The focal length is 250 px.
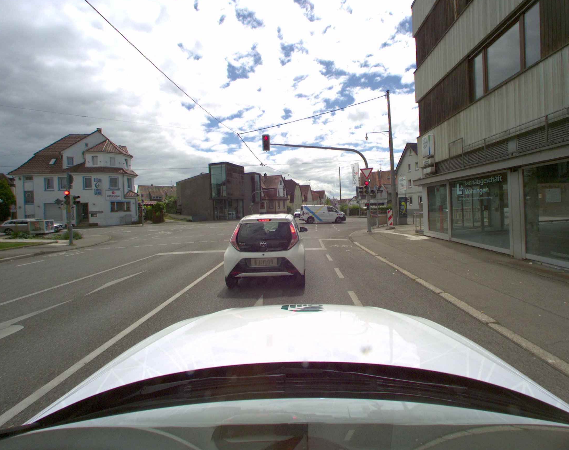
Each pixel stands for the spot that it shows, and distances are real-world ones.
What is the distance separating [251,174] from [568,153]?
4997 cm

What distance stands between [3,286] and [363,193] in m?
78.1

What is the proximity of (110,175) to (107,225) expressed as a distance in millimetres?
6742

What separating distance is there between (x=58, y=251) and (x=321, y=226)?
17.4 metres

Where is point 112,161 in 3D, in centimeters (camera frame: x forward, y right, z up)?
(3696, -2426, 900)

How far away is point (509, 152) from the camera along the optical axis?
233 inches

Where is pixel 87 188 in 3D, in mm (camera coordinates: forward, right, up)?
(35992, -26736, 4993)

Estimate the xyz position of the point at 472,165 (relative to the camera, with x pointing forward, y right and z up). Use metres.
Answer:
(7.61, 5.99, 1.87)

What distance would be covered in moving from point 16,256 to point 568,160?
721 inches

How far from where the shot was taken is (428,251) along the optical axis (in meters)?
7.92

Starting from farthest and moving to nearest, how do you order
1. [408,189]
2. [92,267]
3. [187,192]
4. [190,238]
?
[187,192]
[408,189]
[190,238]
[92,267]

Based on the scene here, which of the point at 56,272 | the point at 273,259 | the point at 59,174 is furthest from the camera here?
the point at 59,174

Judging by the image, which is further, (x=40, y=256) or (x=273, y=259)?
(x=40, y=256)

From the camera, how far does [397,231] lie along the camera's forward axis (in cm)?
1403

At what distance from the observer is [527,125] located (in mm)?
5483

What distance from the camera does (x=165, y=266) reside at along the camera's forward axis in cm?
774

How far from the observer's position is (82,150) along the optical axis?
3678cm

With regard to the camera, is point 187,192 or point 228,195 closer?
point 228,195

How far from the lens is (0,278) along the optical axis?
7.71 meters

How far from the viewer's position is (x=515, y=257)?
20.7 ft

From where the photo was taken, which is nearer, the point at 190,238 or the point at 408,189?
the point at 190,238

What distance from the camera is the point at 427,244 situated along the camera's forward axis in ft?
29.9

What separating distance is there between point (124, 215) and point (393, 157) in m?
36.4
